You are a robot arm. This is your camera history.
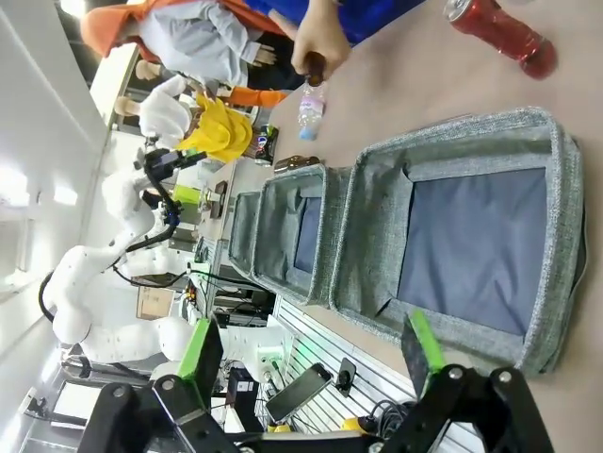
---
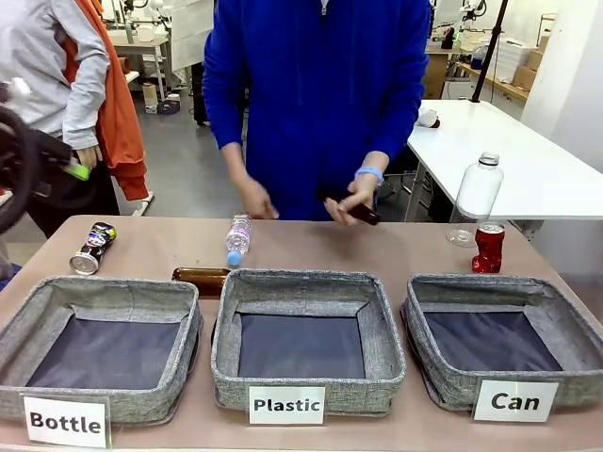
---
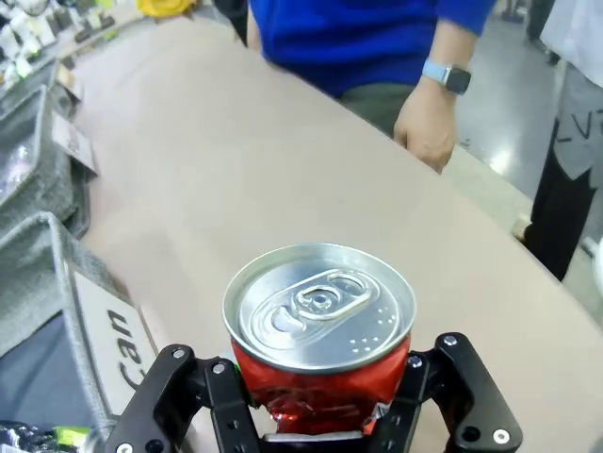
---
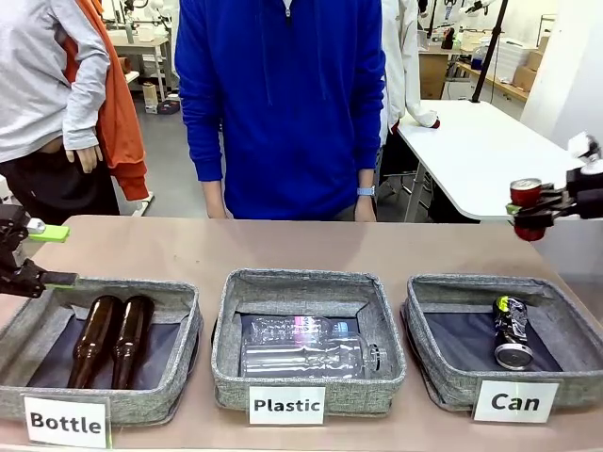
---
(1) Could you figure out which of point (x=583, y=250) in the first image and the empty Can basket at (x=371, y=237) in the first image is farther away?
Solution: My answer is the empty Can basket at (x=371, y=237) in the first image.
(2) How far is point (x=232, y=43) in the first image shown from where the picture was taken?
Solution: I'd estimate 1128 mm.
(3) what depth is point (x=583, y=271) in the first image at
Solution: That's 204 mm.
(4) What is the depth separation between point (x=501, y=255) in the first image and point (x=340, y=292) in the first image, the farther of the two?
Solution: My estimate is 139 mm.
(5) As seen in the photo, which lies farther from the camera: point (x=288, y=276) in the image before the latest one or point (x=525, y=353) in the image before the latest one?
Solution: Point (x=525, y=353) in the image before the latest one lies farther out.
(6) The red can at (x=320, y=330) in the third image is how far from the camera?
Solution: I'd estimate 97 mm.
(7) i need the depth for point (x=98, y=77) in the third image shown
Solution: About 637 mm.
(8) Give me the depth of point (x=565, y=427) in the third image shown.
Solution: Estimated at 154 mm.
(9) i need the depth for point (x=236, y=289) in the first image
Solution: Roughly 2677 mm from the viewpoint.
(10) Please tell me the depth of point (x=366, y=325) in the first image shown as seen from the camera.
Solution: I'd estimate 379 mm.
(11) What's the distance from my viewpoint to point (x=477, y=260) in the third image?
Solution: Somewhere near 243 mm.
